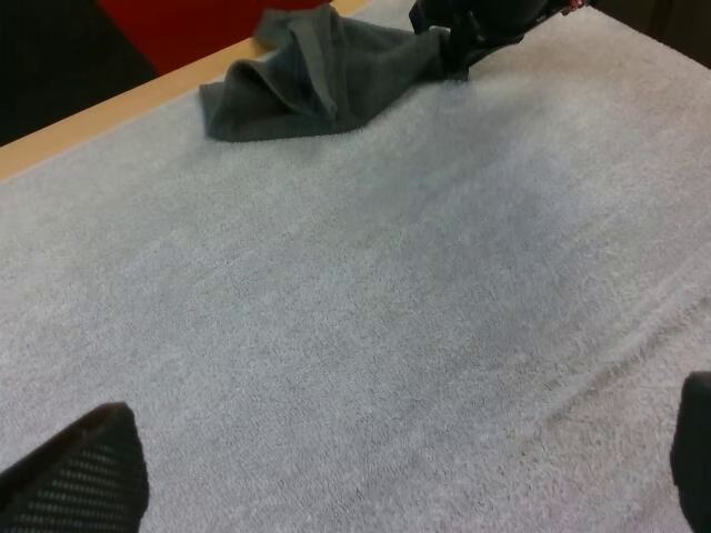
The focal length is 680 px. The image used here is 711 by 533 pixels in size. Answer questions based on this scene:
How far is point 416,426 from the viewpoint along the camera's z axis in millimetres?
410

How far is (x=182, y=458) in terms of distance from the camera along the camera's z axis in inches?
15.77

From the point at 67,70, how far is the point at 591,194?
2.101 feet

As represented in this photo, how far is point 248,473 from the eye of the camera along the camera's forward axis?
15.52 inches

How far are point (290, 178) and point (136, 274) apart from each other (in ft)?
0.462

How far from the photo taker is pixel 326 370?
43.5cm

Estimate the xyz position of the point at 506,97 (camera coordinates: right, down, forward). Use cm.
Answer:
(11.9, -16.0, 59.8)

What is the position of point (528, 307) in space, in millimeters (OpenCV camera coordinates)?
(107, 19, 463)

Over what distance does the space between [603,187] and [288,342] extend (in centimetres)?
27.5

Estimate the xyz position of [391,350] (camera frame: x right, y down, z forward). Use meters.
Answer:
(0.014, 0.047, 0.443)

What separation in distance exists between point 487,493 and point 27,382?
0.293 m

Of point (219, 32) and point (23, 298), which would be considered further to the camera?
point (219, 32)

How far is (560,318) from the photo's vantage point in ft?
1.498

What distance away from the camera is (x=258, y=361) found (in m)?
0.440

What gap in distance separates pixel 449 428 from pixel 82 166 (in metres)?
0.363

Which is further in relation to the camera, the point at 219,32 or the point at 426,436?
the point at 219,32

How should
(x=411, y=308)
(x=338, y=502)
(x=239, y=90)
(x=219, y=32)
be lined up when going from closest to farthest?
(x=338, y=502), (x=411, y=308), (x=239, y=90), (x=219, y=32)

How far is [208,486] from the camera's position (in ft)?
1.279

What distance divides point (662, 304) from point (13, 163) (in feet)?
1.670

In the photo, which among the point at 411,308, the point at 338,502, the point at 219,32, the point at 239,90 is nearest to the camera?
the point at 338,502

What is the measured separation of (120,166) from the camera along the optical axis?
1.806 ft

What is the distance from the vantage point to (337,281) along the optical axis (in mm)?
478

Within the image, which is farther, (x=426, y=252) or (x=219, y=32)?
(x=219, y=32)
